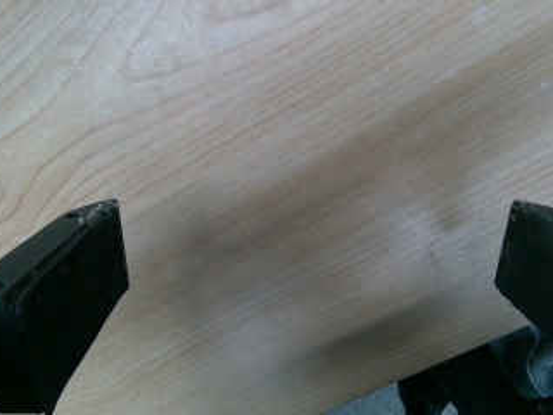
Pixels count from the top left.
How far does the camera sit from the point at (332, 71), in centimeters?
10.0 cm
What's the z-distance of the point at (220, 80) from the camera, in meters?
0.102 m
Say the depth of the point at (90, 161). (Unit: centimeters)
11.1 cm
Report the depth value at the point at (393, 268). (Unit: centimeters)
11.6 cm
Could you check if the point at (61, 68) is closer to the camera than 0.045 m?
nope
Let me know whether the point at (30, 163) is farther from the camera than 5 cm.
yep
